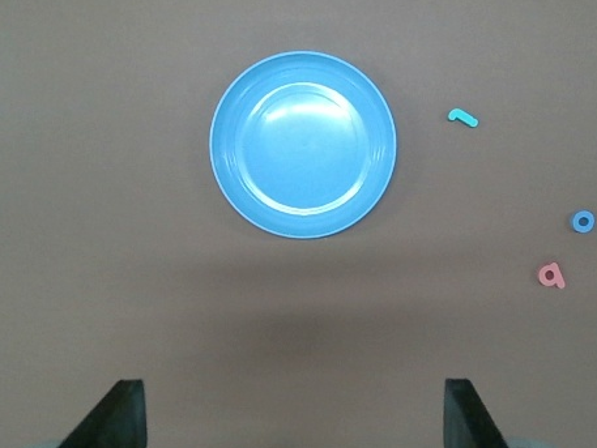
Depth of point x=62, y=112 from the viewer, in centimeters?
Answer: 56.2 cm.
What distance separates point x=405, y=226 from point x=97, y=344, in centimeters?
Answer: 37.9 cm.
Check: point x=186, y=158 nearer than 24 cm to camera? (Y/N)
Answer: N.
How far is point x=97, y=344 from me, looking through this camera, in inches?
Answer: 23.7 in.
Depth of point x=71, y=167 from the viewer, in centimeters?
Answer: 57.2 cm.
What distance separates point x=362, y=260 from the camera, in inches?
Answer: 22.5 in.
